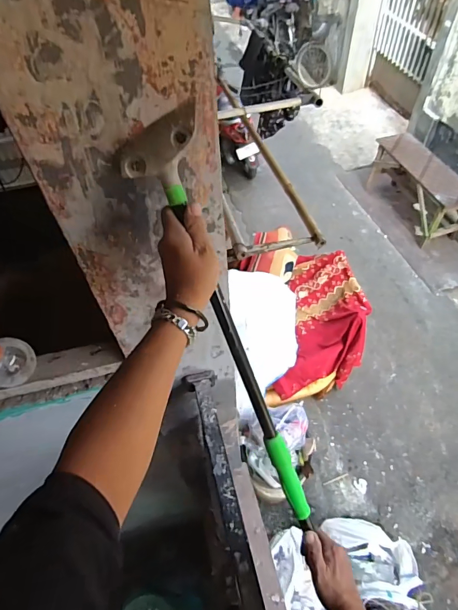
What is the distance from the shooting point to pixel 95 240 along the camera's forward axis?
1.717ft

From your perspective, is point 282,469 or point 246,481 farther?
point 246,481

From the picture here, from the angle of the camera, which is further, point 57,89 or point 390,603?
point 390,603

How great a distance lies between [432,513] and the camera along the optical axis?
2.245 metres

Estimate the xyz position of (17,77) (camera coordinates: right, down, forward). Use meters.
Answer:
(-0.197, -0.212, 0.357)

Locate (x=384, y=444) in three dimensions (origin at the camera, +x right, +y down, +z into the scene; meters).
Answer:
(1.068, 0.958, 2.629)

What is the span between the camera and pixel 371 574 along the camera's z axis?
1.663 meters

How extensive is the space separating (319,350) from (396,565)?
1.069 metres

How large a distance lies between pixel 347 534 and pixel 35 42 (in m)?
2.081

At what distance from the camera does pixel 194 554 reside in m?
1.899

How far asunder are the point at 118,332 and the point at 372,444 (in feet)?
8.027

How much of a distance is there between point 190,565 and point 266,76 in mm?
2351

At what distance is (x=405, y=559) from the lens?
1655 mm

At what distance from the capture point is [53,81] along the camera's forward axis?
0.366 meters

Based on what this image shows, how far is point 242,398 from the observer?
6.144 feet

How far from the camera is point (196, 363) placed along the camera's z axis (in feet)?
2.684

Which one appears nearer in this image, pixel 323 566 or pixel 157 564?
pixel 323 566

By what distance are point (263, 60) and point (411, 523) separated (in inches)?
102.16

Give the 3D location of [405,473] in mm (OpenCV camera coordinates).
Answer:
(1142, 1088, 2465)

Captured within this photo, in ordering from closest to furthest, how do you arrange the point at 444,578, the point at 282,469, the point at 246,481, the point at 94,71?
1. the point at 94,71
2. the point at 282,469
3. the point at 246,481
4. the point at 444,578

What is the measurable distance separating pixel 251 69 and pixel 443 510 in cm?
270.1

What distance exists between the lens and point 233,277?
2027 mm

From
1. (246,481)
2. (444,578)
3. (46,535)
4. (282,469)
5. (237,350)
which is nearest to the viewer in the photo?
(46,535)
